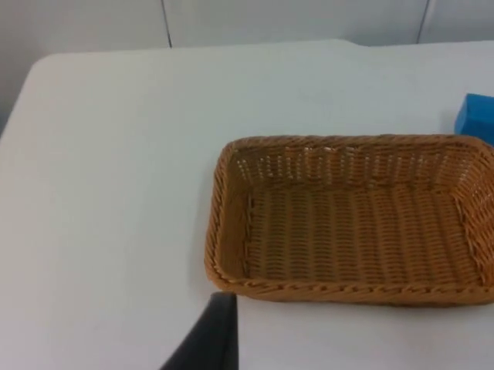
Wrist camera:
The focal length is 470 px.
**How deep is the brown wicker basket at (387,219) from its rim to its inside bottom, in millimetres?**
54

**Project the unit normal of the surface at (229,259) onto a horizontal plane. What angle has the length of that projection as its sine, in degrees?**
71

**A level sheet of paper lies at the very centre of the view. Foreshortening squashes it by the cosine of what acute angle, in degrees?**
41

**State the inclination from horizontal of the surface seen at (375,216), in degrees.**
1

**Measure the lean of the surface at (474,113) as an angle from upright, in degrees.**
88

